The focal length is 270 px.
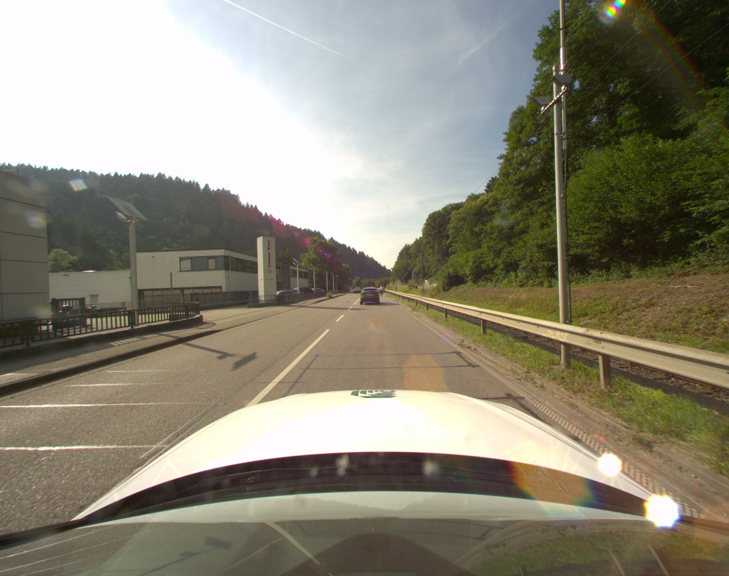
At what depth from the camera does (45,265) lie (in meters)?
13.3

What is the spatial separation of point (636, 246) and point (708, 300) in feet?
19.7

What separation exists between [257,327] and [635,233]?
2018 centimetres

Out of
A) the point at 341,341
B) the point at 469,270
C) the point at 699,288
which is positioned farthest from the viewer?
the point at 469,270

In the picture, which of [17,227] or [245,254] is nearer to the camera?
[17,227]

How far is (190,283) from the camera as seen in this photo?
29867 mm

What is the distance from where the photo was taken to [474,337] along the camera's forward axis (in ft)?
23.3

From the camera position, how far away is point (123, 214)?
32.1 feet

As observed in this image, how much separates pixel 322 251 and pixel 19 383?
74335 millimetres

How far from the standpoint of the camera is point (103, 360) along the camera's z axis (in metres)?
5.66

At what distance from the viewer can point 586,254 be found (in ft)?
61.7

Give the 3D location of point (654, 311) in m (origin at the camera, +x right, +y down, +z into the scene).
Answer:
(11.77, 1.03, 11.26)

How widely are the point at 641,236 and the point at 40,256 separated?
29942 millimetres

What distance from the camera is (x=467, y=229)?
1749 inches

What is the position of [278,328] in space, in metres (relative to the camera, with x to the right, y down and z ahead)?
(-3.48, 1.58, 10.37)

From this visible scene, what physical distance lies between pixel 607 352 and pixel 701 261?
14.5 meters

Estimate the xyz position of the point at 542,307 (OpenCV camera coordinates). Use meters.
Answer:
(11.40, 1.35, 17.95)

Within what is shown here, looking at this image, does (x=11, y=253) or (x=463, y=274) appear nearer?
(x=11, y=253)

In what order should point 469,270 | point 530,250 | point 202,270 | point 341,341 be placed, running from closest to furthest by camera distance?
point 341,341, point 530,250, point 202,270, point 469,270

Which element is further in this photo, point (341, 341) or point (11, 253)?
point (11, 253)

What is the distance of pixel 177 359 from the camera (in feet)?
19.7

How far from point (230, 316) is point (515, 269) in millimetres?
25837

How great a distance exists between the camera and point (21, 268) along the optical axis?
1240 centimetres
